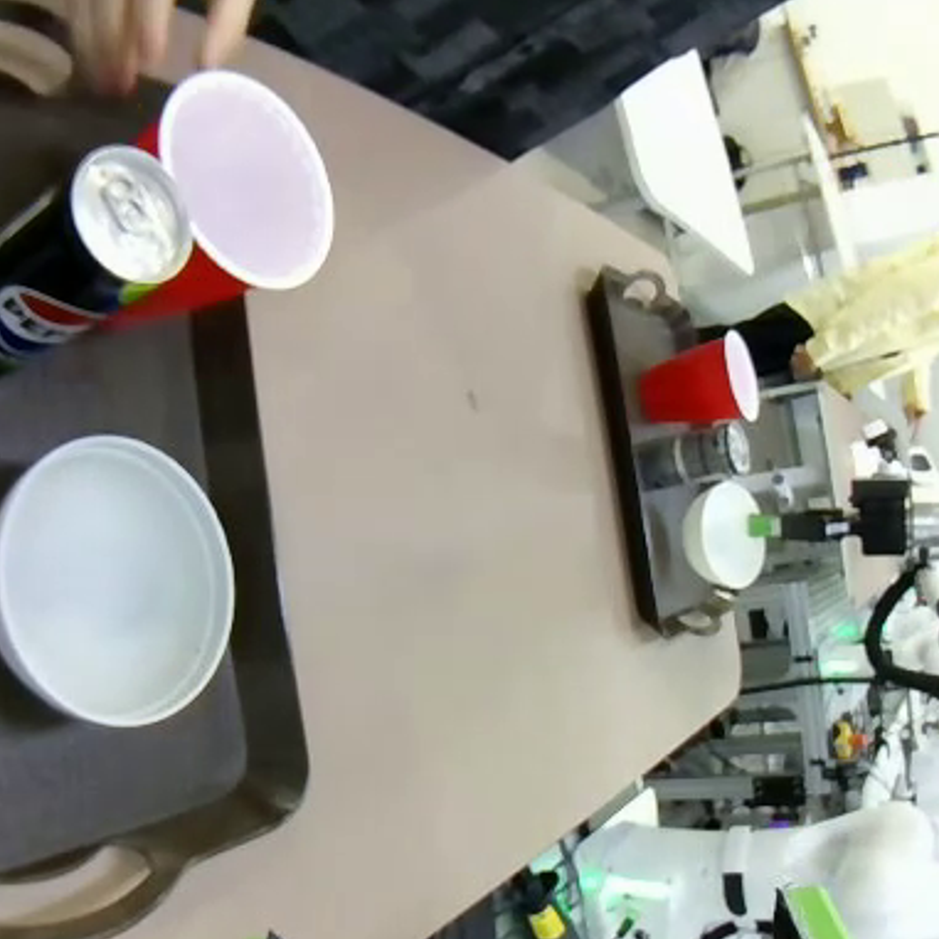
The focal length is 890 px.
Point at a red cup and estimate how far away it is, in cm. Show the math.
Pixel: (708, 385)
Endpoints: (696, 348), (700, 422)
Apparent size = √((700 - 696)² + (422 - 348)²) = 74 px
Physical size ≈ 8.4 cm
Depth = focal length × physical size / apparent size = 890 × 8.4 / 74 = 101.0 cm
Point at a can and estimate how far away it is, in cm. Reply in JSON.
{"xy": [107, 232], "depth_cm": 26.8}
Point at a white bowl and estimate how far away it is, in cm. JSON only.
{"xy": [107, 558], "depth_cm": 37.3}
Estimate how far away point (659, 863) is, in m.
1.04
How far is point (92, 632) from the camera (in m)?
0.36
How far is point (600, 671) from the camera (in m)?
0.85
